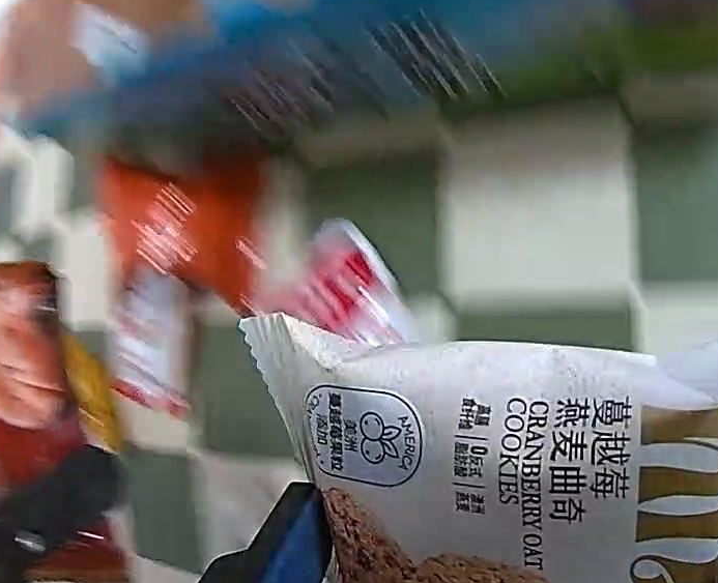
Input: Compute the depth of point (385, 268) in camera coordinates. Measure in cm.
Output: 31.0
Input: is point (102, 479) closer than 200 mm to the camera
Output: yes
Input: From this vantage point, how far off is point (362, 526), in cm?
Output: 10.6
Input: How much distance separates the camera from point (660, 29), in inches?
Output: 8.0
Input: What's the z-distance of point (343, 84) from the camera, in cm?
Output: 27.7
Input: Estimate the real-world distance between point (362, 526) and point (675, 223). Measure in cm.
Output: 19.5
